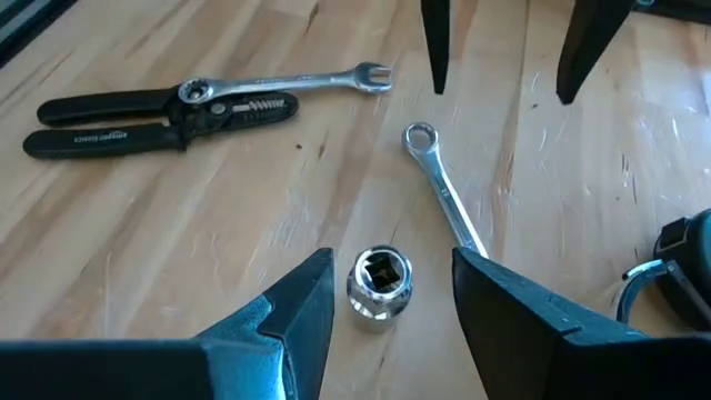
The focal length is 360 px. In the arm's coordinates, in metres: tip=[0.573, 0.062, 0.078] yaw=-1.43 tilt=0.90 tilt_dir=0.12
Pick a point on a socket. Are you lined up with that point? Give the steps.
Socket: pixel (380, 285)
Where the gripper would land if lowered straight down: (389, 289)
Error right in the image ≈ -0.003 m
Error up in the image ≈ 0.002 m
Image right, in the arm's axes = (cos(yaw), sin(yaw)) = (cos(-1.43), sin(-1.43)) = (0.140, -0.990)
Image up, in the arm's axes = (-sin(yaw), cos(yaw)) = (0.990, 0.140)
Move = error right · image right + error up · image up = -0.003 · (0.140, -0.990) + 0.002 · (0.990, 0.140) = (0.002, 0.003) m
Goal = tip + move = (0.573, 0.062) + (0.002, 0.003) = (0.575, 0.065) m
Length of the move = √(0.002² + 0.003²) = 0.004 m
Lined up (within 0.02 m)? 0.004 < 0.02, so yes
